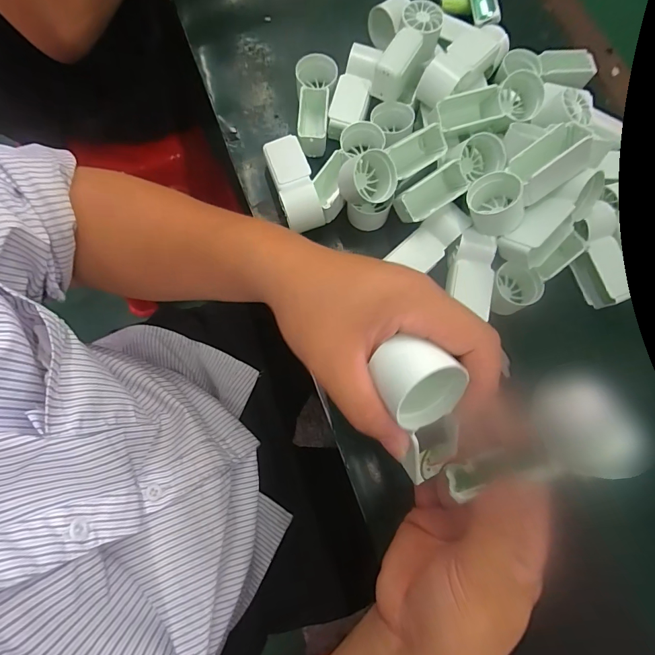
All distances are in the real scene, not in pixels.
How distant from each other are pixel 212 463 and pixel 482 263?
0.273m

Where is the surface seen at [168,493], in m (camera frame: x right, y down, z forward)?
(-0.116, 0.121, 0.275)

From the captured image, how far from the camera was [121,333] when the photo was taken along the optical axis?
44.2 cm

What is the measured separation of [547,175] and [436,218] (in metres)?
0.086

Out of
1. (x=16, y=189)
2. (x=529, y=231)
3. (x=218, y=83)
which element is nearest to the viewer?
(x=16, y=189)

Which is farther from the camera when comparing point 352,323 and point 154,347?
point 154,347

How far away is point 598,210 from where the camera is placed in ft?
1.088

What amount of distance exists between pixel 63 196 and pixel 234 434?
0.766ft

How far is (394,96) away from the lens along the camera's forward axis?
0.352m

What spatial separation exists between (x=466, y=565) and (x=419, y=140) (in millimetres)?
322

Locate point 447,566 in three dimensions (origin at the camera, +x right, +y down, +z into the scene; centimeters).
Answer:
(6.2, 12.4, 19.7)

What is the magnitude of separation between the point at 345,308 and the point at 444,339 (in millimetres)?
49

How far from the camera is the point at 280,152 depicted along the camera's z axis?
358mm

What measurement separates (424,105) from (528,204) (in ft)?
0.479

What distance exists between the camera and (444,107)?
32.4 cm

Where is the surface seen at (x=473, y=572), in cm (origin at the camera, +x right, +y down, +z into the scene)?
(7.3, 12.2, 18.9)

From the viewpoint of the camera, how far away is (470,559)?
0.630ft

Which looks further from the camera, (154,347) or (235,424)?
(154,347)

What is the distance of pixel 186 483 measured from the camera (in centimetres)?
28.1

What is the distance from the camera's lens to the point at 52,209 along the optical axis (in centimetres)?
24.3

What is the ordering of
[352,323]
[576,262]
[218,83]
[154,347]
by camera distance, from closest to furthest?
[352,323] < [576,262] < [218,83] < [154,347]

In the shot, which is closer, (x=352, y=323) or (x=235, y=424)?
(x=352, y=323)

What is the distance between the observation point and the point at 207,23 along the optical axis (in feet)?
1.337
